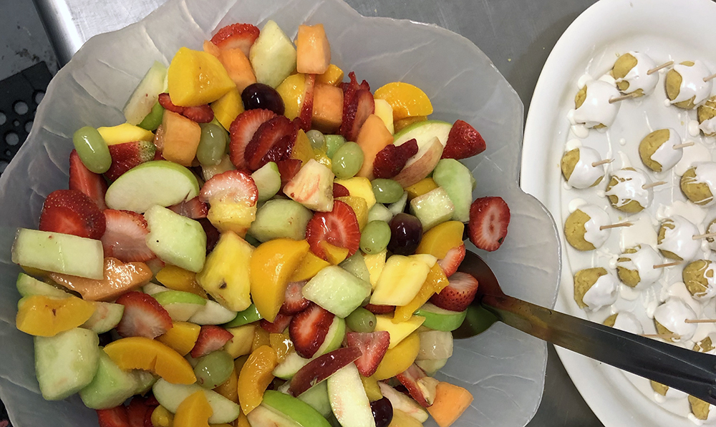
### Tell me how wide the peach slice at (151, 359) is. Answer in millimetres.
19 mm

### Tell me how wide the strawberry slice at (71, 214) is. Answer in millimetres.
28 mm

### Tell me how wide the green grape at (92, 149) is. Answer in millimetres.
19 mm

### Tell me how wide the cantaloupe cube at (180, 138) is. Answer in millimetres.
25 mm

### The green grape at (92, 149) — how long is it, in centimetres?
3.1 cm

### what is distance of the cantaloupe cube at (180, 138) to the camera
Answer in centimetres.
40.1 cm

